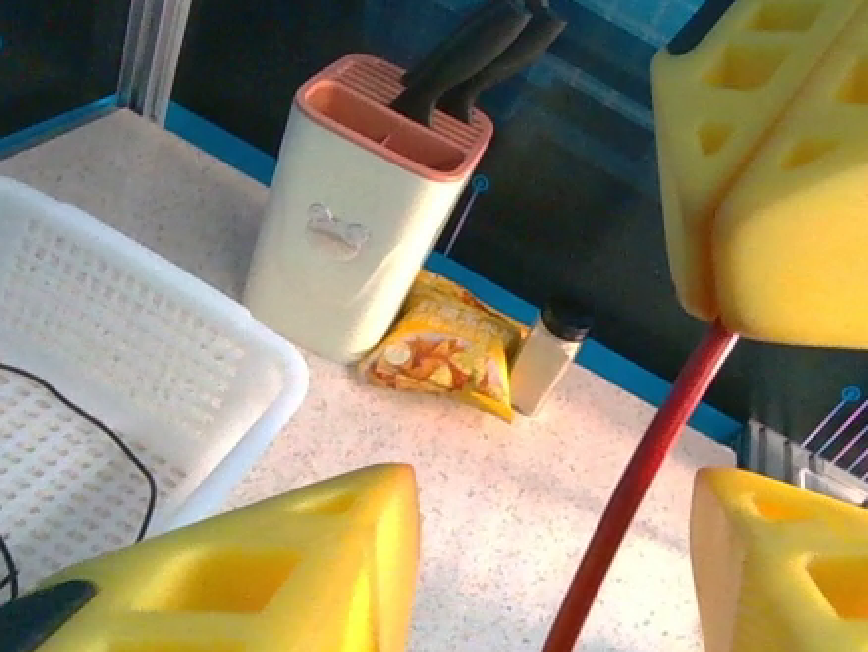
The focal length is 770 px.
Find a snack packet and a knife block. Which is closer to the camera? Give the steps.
Snack packet: pixel (448, 345), depth ≈ 63.8 cm
Knife block: pixel (369, 181), depth ≈ 53.3 cm
Comparison: 53.3 < 63.8
Closer: knife block
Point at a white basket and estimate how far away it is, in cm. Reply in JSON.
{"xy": [20, 280], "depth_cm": 49.5}
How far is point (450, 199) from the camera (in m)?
0.55
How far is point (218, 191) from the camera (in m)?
0.73
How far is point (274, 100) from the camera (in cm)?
79.4
